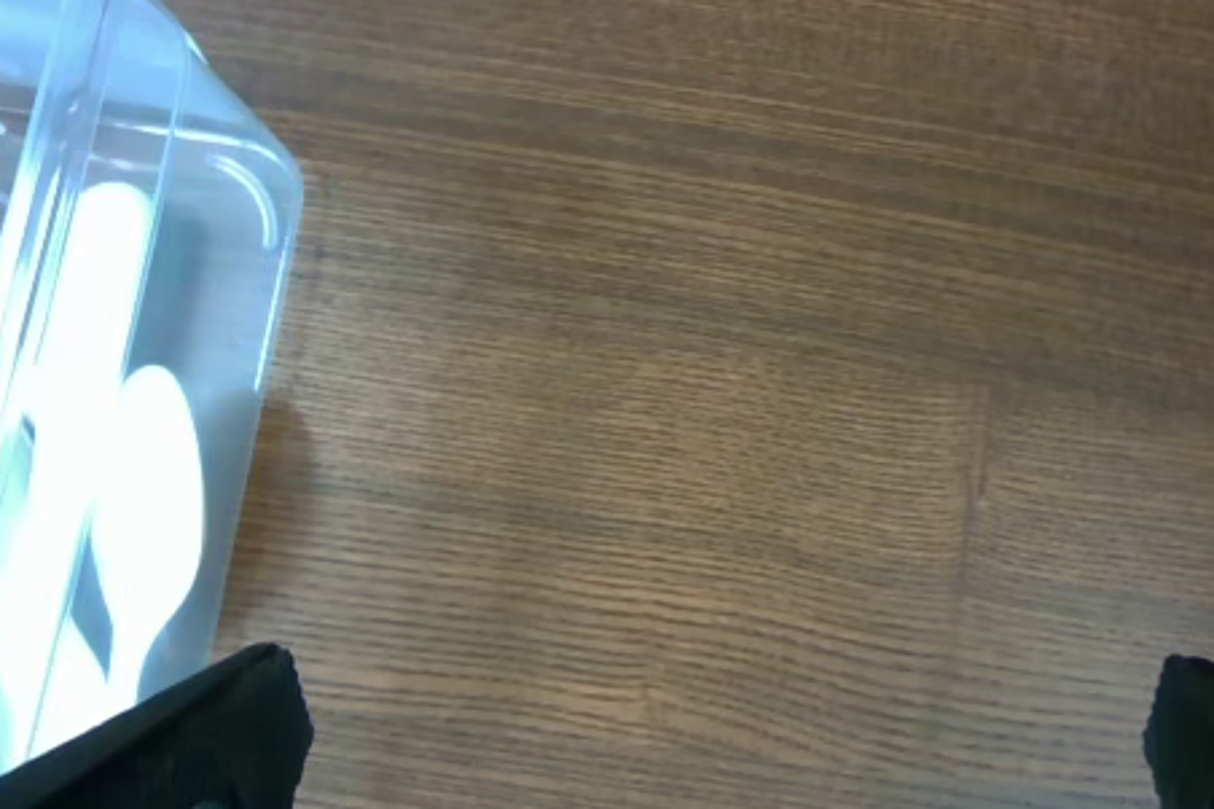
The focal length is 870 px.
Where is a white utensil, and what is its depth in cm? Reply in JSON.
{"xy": [151, 493], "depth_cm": 19.8}
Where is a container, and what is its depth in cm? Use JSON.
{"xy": [63, 122], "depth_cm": 13.1}
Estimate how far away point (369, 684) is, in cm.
21.5
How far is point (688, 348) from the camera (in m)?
0.231
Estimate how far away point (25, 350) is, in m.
0.133
